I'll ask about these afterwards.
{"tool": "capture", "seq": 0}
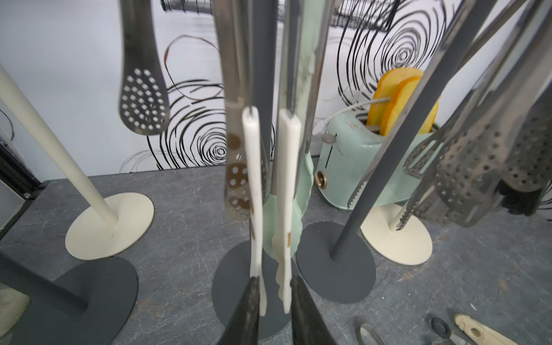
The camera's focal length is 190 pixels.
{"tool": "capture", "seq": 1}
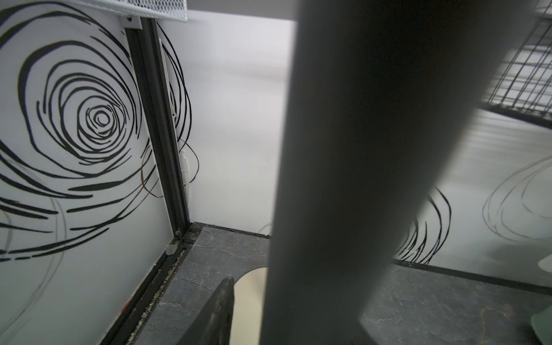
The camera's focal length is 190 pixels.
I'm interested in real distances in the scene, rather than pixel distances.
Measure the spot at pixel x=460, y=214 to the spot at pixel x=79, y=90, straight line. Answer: 64.0cm
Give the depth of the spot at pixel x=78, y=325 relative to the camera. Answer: 25.4cm
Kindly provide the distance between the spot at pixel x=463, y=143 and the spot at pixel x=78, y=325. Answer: 62.7cm
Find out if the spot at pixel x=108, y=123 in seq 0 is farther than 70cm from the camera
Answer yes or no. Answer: No
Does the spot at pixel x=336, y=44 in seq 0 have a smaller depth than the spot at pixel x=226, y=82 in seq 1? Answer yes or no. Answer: No
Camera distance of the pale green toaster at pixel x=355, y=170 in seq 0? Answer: 34.5cm
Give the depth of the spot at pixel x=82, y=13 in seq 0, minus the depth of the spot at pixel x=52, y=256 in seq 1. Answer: 9.5cm
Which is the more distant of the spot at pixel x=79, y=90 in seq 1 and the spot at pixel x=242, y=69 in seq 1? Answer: The spot at pixel x=242, y=69 in seq 1
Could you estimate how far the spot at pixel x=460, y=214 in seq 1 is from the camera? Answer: 38.4cm
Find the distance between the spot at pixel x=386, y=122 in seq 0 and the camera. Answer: 34.6cm
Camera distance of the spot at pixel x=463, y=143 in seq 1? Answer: 32.4cm
